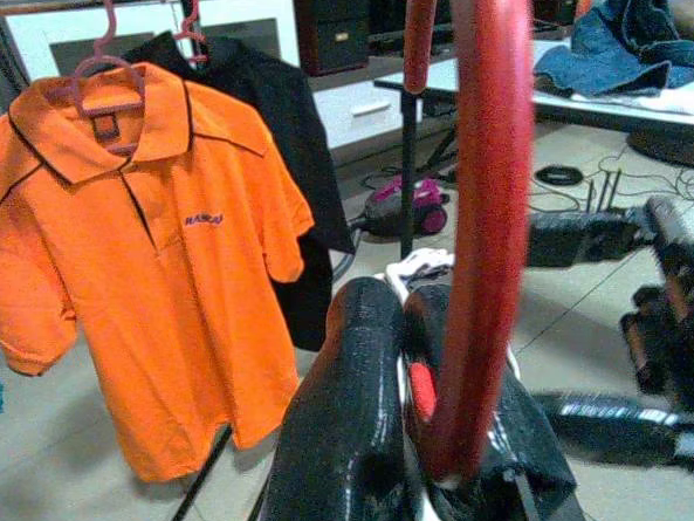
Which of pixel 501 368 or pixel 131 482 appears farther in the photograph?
pixel 131 482

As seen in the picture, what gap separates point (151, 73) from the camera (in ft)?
1.821

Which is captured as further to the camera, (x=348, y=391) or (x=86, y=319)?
(x=86, y=319)

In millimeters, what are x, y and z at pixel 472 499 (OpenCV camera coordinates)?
(16, 31, 60)

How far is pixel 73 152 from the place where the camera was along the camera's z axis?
0.542m

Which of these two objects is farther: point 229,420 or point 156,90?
point 229,420

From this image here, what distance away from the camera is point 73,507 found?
0.841 m

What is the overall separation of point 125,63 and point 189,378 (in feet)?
1.551

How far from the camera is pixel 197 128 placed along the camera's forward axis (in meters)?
0.593

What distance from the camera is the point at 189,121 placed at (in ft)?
1.920

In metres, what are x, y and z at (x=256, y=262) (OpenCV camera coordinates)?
(-0.133, 0.004, 0.698)

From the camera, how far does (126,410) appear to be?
71.6cm

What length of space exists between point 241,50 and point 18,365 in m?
0.513

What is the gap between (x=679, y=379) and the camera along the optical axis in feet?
0.544

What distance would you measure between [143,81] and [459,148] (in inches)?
23.48

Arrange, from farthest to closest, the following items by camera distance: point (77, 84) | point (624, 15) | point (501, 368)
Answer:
point (624, 15) > point (77, 84) > point (501, 368)

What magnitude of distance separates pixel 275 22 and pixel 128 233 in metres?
0.861

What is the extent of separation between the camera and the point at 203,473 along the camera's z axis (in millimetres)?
919

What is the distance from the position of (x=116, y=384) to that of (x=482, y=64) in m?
0.756

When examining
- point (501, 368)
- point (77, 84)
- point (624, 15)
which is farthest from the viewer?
point (624, 15)

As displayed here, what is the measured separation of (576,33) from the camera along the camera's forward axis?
0.806 metres

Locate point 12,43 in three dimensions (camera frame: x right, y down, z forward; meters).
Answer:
(-0.631, -0.409, 0.900)
